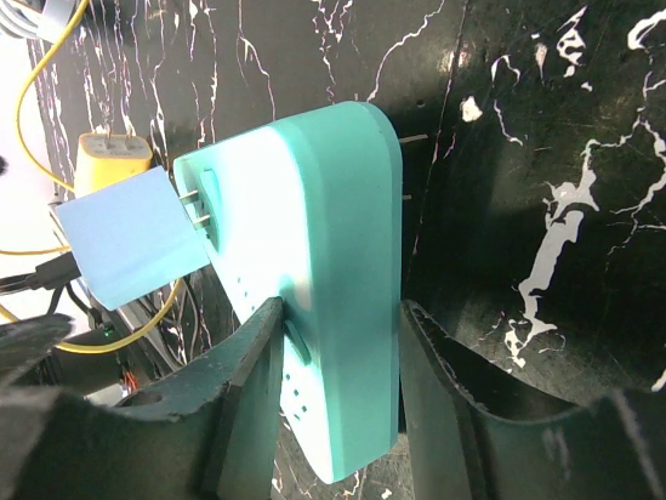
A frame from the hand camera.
Operator: Which object, the point at x=300, y=324 or the point at x=130, y=90, has more distance to the camera?
Robot: point at x=130, y=90
Operator: Along the optical axis, what's the offset from the point at x=408, y=301 to the point at x=288, y=13? Answer in inches.
Robot: 1.7
Operator: Please tell me the depth of the point at x=194, y=219 as seen from the camera. Answer in inches.
Robot: 7.5
Operator: How far away from the viewer does the point at x=610, y=106 sit? Answer in inches.
Robot: 4.0
